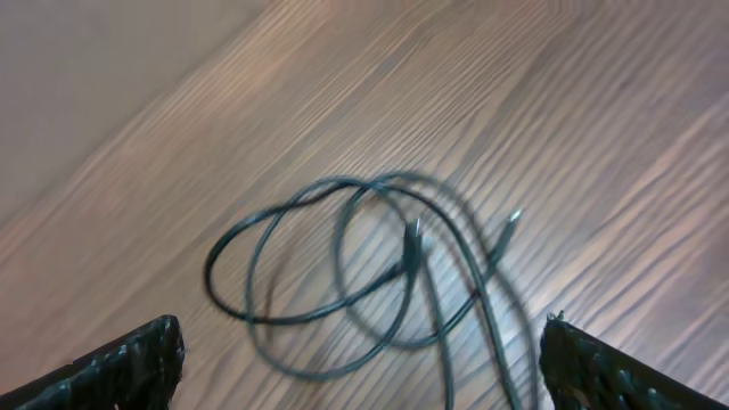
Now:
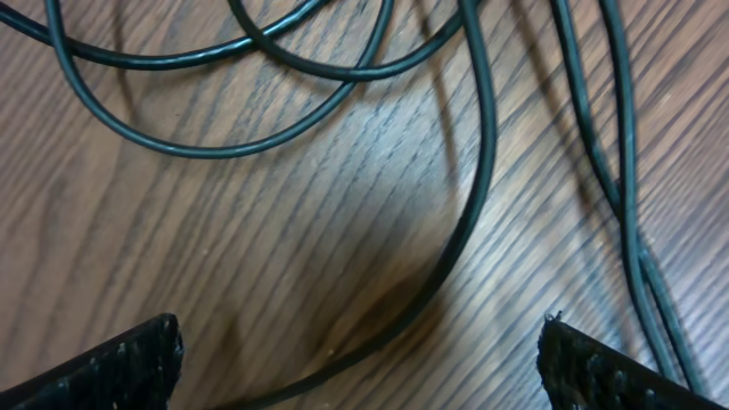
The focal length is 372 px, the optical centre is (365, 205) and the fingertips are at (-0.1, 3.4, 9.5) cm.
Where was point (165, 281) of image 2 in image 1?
out of view
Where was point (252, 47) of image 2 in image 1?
[339, 307]
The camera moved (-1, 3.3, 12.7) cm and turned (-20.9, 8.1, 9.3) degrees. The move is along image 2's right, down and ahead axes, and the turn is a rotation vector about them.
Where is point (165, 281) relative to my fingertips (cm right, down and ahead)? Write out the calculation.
Same point in image 1: out of view, so can't triangulate
Depth ~ 14.1 cm
Right of the camera = (x - centre x) * depth / focal length = (165 - 365) * 14.1 / 372 = -7.6 cm
Down from the camera = (y - centre y) * depth / focal length = (281 - 205) * 14.1 / 372 = 2.9 cm
Offset = (right, down, depth) - fingertips = (-7.6, 2.9, 14.1) - (-0.1, 3.4, 9.5) = (-7.5, -0.5, 4.6) cm
Between the fingers? no
